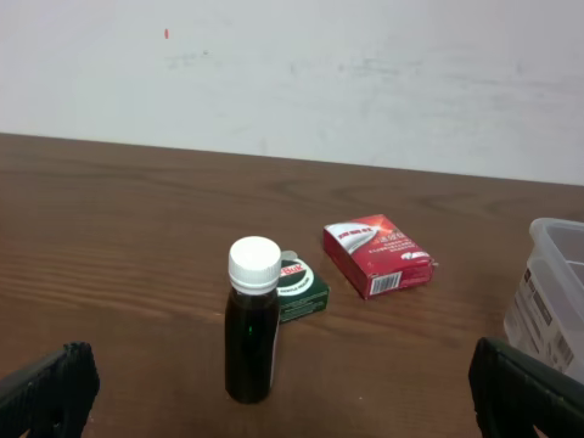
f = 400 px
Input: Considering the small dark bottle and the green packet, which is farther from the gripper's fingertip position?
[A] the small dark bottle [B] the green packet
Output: [B] the green packet
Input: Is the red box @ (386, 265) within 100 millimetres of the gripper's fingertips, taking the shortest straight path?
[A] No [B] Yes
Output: [A] No
